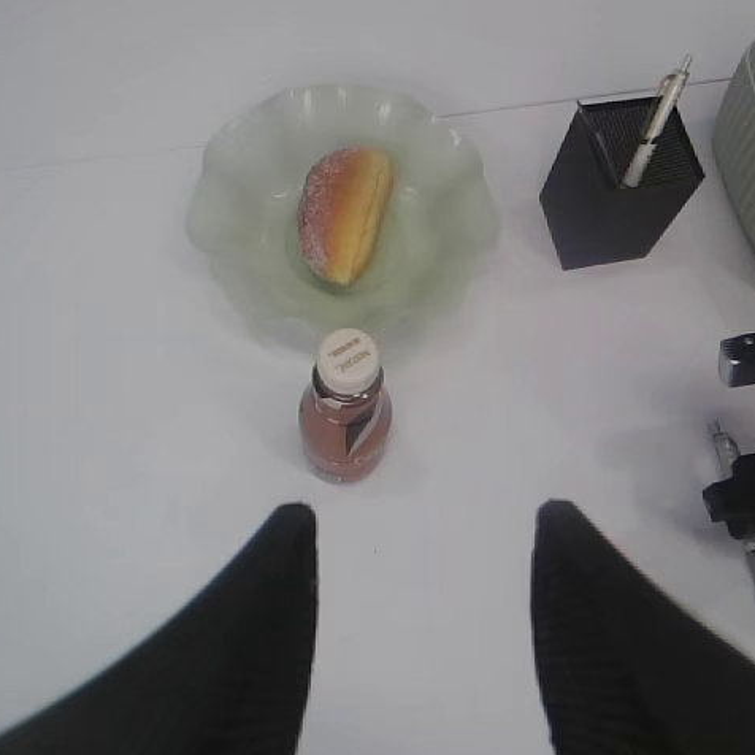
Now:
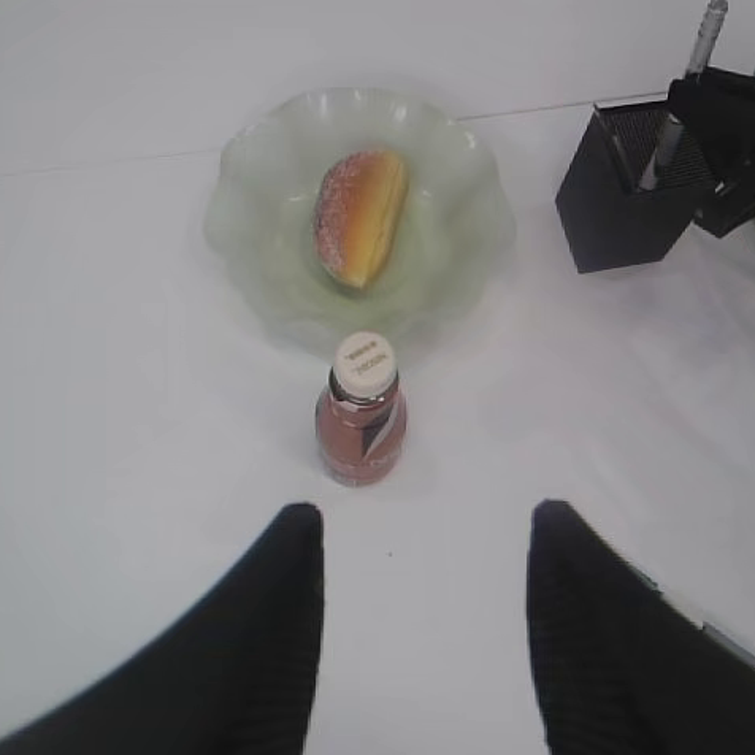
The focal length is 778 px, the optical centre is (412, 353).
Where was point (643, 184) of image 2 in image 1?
[626, 181]
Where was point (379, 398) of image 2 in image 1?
[363, 395]
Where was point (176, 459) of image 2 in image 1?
[159, 458]
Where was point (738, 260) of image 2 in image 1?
[720, 257]
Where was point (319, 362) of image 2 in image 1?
[303, 359]
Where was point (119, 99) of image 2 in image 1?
[100, 95]
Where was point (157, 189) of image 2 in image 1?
[139, 186]
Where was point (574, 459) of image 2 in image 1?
[559, 455]
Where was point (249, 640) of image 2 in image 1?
on the gripper
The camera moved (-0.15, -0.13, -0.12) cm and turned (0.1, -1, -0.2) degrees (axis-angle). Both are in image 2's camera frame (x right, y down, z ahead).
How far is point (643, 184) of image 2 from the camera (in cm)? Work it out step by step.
Same point in image 1: (626, 181)
Lens distortion: small
With the camera's turn undone = (626, 181) rotated by (-0.1, 1, 0.2) degrees = (641, 182)
Parallax in x = 641 - 643 = -2 px, too small to triangulate
Depth: about 52.5 cm
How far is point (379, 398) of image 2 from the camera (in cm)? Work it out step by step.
Same point in image 1: (363, 395)
Lens distortion: small
With the camera's turn undone = (363, 395) rotated by (-0.1, 1, 0.2) degrees = (376, 396)
Parallax in x = 376 - 379 = -3 px, too small to triangulate
Depth: about 40.5 cm
